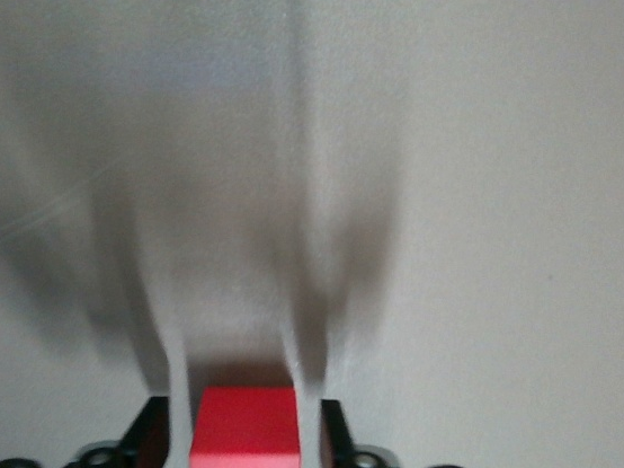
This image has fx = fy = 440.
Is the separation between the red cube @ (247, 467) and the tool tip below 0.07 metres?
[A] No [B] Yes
B

